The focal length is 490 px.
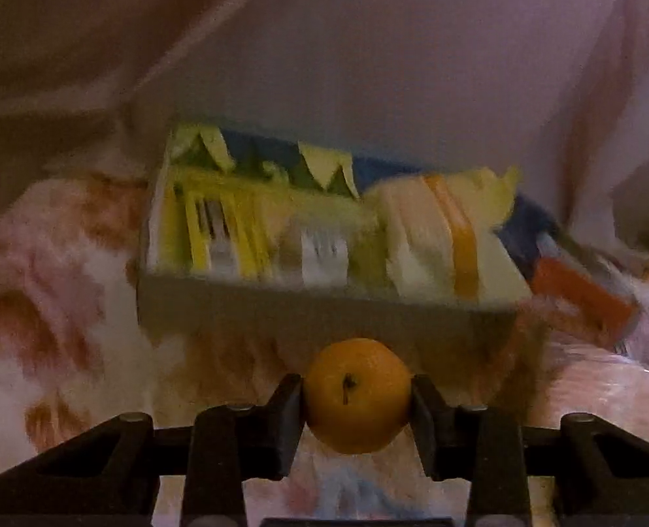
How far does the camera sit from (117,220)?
0.948 feet

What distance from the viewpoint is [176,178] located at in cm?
35.8

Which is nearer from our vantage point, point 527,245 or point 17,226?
point 17,226

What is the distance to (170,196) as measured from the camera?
1.050 ft

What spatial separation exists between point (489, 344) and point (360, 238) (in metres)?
0.10

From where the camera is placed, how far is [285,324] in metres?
0.23

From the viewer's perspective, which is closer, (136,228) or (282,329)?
(282,329)

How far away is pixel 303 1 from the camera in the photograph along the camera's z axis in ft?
1.51

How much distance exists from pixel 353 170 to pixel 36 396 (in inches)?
13.35

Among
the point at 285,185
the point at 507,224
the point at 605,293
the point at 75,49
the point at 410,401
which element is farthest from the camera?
the point at 507,224

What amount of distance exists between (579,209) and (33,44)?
0.72m

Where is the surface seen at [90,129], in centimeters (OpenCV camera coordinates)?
(-19.0, -10.7, 35.2)

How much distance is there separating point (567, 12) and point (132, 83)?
1.653 ft

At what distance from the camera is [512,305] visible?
258mm

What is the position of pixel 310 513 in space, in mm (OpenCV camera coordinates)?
(-9, 132, 234)

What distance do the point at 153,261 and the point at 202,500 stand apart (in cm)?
16.8

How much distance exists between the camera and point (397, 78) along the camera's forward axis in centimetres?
50.4

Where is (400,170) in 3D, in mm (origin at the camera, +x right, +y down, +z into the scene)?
(75, -93, 477)

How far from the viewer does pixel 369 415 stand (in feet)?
0.44

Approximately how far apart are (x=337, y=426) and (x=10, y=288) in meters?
0.21

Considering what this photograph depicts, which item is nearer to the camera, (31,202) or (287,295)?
(287,295)

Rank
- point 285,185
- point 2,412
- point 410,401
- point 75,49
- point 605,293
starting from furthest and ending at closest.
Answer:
1. point 285,185
2. point 75,49
3. point 605,293
4. point 2,412
5. point 410,401

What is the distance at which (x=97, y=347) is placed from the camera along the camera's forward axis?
9.94 inches
